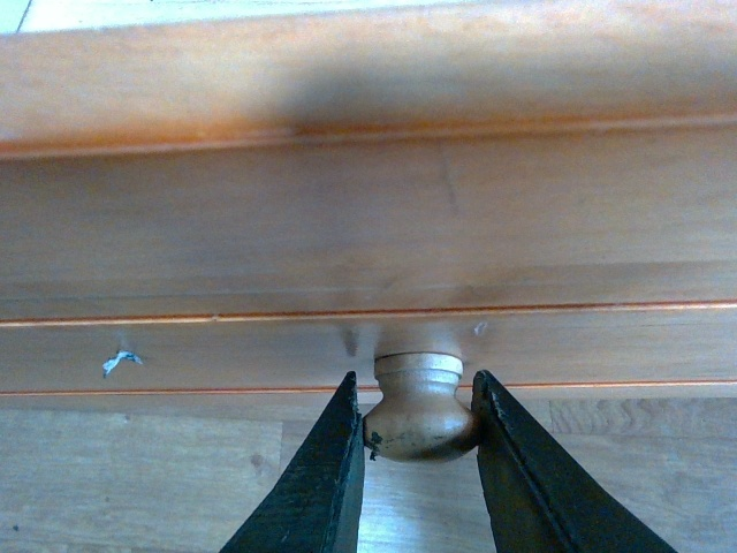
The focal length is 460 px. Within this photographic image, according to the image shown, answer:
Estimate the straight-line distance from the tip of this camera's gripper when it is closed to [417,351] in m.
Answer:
0.011

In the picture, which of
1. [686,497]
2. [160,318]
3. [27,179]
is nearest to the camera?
[27,179]

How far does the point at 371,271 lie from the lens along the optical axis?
6.5 cm

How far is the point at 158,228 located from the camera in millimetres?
62

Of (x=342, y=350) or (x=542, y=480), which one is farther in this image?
(x=342, y=350)

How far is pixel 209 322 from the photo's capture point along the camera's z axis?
0.077 m

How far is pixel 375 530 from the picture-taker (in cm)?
37.4

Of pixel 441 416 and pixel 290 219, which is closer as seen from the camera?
pixel 290 219

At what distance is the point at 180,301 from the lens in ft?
0.232

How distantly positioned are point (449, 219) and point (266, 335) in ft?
0.140

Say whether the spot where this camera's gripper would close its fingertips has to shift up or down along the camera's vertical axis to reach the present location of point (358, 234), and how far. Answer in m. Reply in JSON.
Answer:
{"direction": "up", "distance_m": 0.029}

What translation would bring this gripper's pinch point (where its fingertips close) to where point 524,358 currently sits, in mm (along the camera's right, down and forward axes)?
(25, -6, -2)

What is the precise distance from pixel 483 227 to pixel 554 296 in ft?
0.064

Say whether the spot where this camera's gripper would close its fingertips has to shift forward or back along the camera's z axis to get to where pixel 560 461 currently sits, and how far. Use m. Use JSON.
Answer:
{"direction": "back", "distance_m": 0.028}

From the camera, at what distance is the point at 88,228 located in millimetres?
61

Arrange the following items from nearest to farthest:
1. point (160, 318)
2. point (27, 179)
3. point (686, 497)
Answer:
point (27, 179) → point (160, 318) → point (686, 497)

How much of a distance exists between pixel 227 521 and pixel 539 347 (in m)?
0.384

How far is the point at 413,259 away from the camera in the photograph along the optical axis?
0.211ft

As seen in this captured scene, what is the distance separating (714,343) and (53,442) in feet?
1.692

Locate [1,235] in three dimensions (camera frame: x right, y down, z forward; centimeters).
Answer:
(-5.0, -0.6, 6.2)

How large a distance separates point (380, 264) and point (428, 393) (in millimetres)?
34

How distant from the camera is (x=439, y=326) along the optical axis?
0.082 meters

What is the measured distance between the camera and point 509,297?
0.073m

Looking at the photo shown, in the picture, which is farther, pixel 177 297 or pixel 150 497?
pixel 150 497

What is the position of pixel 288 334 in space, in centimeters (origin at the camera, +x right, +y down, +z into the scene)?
(-1.5, 1.0, 8.5)

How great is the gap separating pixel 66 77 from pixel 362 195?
0.114 ft

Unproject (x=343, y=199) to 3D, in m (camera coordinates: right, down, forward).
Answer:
(-0.003, -0.010, 0.058)
